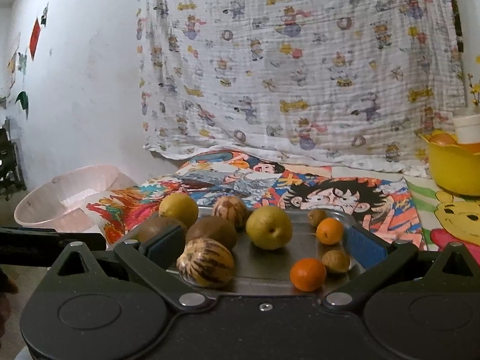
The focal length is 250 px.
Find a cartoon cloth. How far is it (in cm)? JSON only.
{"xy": [331, 194], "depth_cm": 44.3}
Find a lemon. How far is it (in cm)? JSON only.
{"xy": [178, 210], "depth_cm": 32.4}
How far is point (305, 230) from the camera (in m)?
0.34
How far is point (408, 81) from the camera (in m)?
0.48
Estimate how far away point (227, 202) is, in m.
0.34
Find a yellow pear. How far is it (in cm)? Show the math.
Position in the image: (269, 227)
Edge pixels: (253, 212), (286, 244)
Span in pixels = √((286 − 253)² + (244 − 212)²) = 46 px
Physical span ≈ 5.4 cm
Depth = focal length × physical span / span in pixels = 250 × 5.4 / 46 = 29.3 cm
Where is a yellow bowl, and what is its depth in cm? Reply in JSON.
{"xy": [465, 166], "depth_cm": 34.1}
